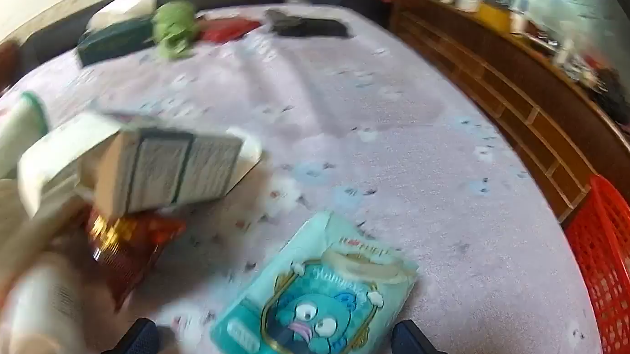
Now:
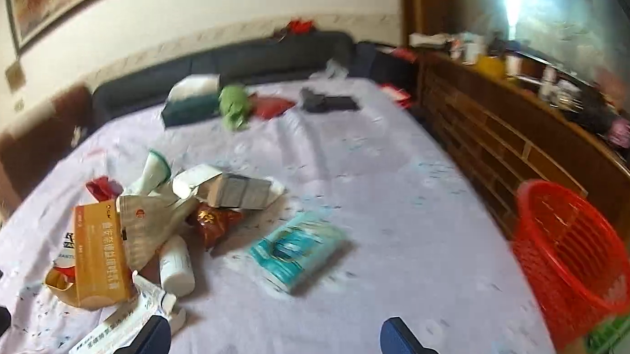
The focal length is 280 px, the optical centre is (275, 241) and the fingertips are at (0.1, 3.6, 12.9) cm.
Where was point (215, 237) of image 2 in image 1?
[129, 279]
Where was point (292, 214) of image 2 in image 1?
[285, 206]
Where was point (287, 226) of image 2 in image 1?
[292, 254]
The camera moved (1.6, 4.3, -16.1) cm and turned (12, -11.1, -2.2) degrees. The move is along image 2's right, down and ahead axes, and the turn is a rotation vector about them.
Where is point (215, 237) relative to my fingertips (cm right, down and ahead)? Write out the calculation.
In image 1: (129, 279)
Lens distortion: significant, but it mostly cancels in the depth
Without the rotation = (129, 279) rotated by (-12, 11.1, 2.2) degrees = (185, 331)
Shift in y = 331 - 237 = 94 px
Pixels from centre = 331 - 241 = 90 px
Depth = (focal length × move down - pixels from centre × move ahead) / shift = (280 × 4.3 - 90 × (-16.1)) / 94 = (1204 - (-1449)) / 94 = 2653 / 94 = 28.2 cm
Right of the camera = (x - centre x) × depth / focal length = (215 - 275) × 28.2 / 280 = -6.0 cm
Down from the camera = (y - centre y) × depth / focal length = (237 - 241) × 28.2 / 280 = -0.4 cm
Offset = (right, down, depth) - fingertips = (-6.0, -0.4, 28.2) - (0.1, 3.6, 12.9) = (-6.1, -4.0, 15.3) cm
Between the fingers? no
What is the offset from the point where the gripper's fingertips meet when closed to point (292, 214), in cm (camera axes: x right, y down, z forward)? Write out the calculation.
In image 1: (285, 206)
Lens distortion: small
Without the rotation = (285, 206) rotated by (-12, 11.1, 2.2) degrees = (341, 266)
Shift in y = 266 - 214 = 52 px
Pixels from centre = 266 - 241 = 25 px
Depth = (focal length × move down - pixels from centre × move ahead) / shift = (280 × 4.3 - 25 × (-16.1)) / 52 = (1204 - (-402.5)) / 52 = 1606.5 / 52 = 30.9 cm
Right of the camera = (x - centre x) × depth / focal length = (292 - 275) × 30.9 / 280 = 1.9 cm
Down from the camera = (y - centre y) × depth / focal length = (214 - 241) × 30.9 / 280 = -3.0 cm
Offset = (right, down, depth) - fingertips = (1.9, -3.0, 30.9) - (0.1, 3.6, 12.9) = (1.8, -6.6, 18.0) cm
Between the fingers? no
